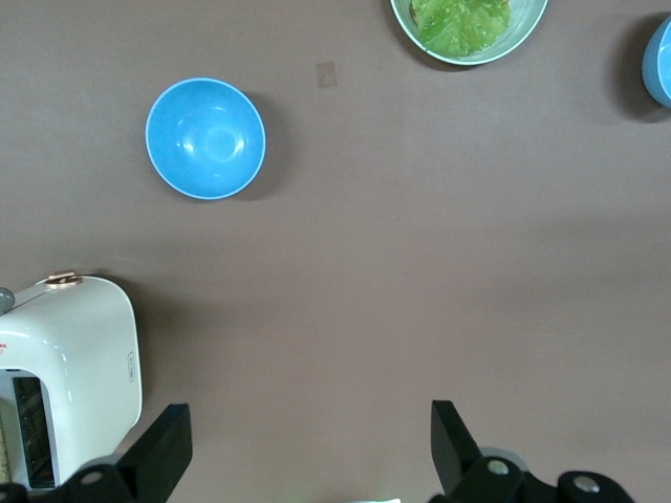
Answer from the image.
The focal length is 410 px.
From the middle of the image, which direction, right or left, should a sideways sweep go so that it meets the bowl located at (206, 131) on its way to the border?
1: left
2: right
1
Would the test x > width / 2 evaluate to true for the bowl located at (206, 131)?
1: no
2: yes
1
